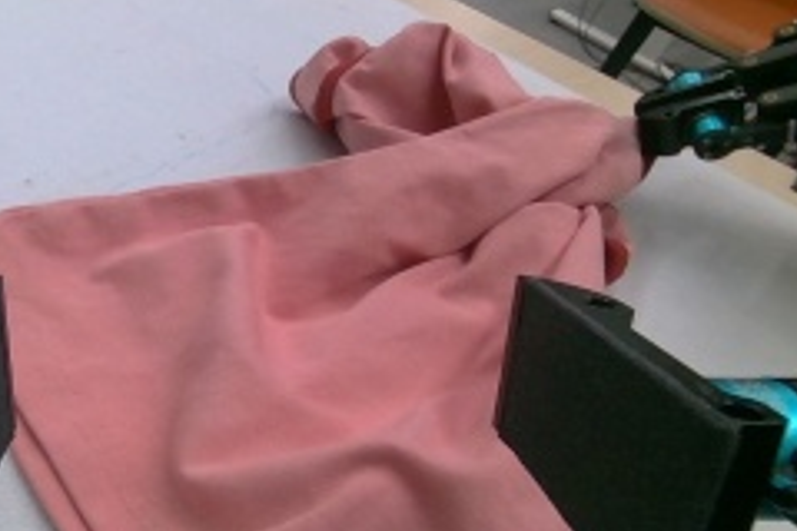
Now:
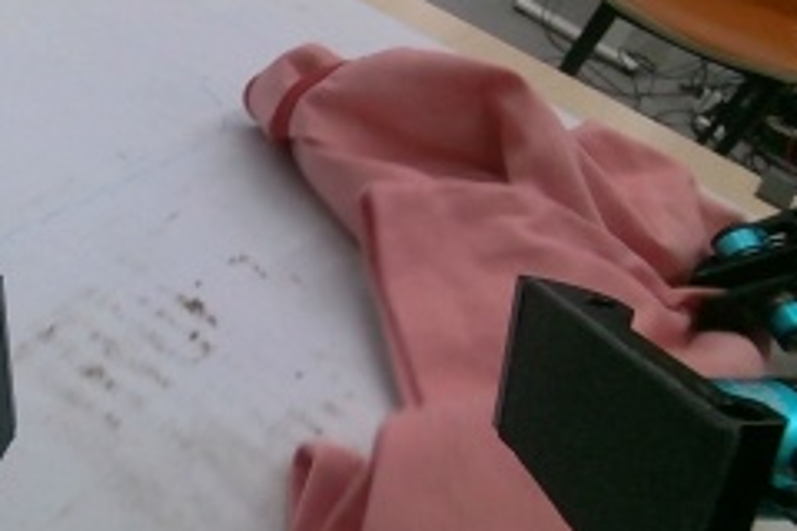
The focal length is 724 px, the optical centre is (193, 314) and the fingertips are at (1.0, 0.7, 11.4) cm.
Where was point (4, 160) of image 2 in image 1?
[74, 139]
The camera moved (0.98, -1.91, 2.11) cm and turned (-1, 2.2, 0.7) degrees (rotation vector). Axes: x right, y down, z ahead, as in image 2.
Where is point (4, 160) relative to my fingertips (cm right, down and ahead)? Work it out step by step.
Match in image 1: (74, 139)
Lens distortion: small
Without the rotation = (74, 139) rotated by (1, -2.2, -0.7) degrees = (42, 126)
Disparity in x = 42 − 4 = 38 px
Pixels from centre = 42 − 193 = -151 px
Depth = (focal length × move right − pixels from centre × move ahead) ÷ disparity = (724 × 0.98 − (-151) × 2.11) ÷ 38 = (709.52 − (-318.61)) ÷ 38 = 1028.13 ÷ 38 = 27.1 cm
Right of the camera = (x − centre x) × depth ÷ focal length = (4 − 193) × 27.1 ÷ 724 = -7.1 cm
Down from the camera = (y − centre y) × depth ÷ focal length = (160 − 314) × 27.1 ÷ 724 = -5.8 cm
Offset = (right, down, depth) − fingertips = (-7.1, -5.8, 27.1) − (1.0, 0.7, 11.4) = (-8.1, -6.5, 15.7) cm
Would the fingertips close on that exact spot? no
